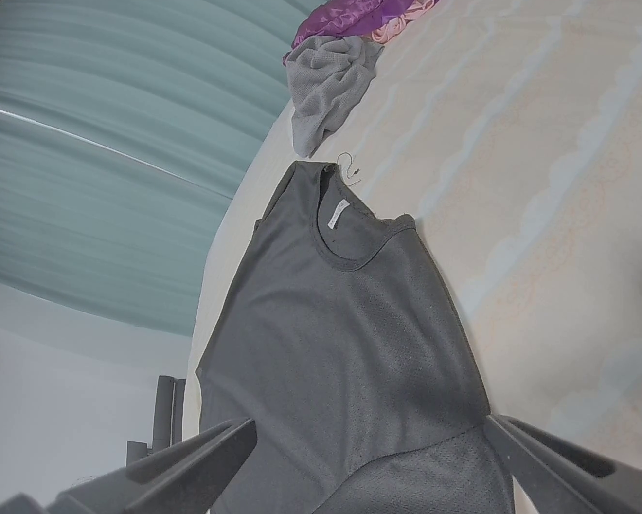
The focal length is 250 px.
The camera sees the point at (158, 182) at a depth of 159.9 cm.
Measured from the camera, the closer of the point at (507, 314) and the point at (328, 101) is the point at (507, 314).
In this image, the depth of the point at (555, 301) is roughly 7.9 cm.
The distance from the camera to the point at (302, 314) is 25.9 cm.
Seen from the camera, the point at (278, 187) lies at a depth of 45.7 cm.
